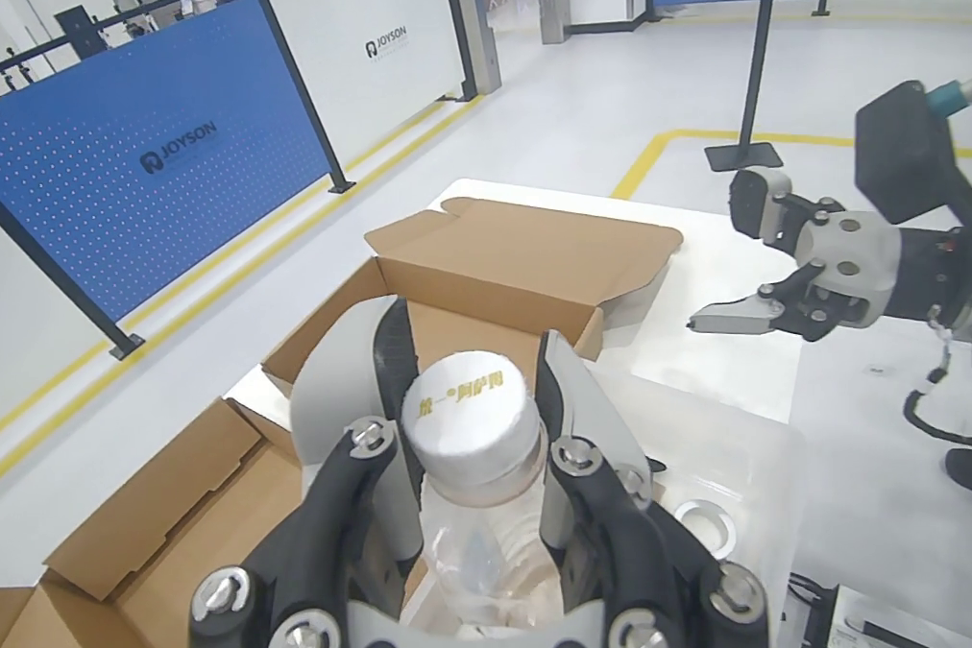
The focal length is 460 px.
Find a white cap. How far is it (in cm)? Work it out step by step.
Location: (469, 415)
Edges: (441, 360), (510, 499)
Apparent size = sqrt((510 - 441)^2 + (499 - 360)^2) = 155 px
Actual size ≈ 4.0 cm
Distance from the camera = focal length * actual size / apparent size = 460 * 4.0 / 155 = 11.9 cm
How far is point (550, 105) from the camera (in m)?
3.023
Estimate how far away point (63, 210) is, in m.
1.787
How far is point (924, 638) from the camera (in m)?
0.754
